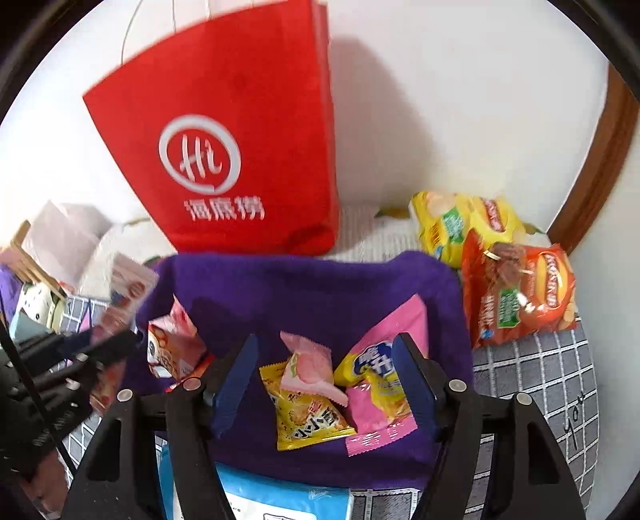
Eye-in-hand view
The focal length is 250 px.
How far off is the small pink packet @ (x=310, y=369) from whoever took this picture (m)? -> Approximately 0.171 m.
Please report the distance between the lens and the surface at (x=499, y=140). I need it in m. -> Maybe 0.245 m.
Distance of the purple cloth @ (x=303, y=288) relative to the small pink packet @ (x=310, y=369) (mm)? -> That's roughly 104 mm.
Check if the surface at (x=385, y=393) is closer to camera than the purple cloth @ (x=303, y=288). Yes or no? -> Yes
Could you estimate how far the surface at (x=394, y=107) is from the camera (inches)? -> Roughly 9.4 in from the viewpoint.
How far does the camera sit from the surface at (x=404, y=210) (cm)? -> It's about 34.4 cm away.
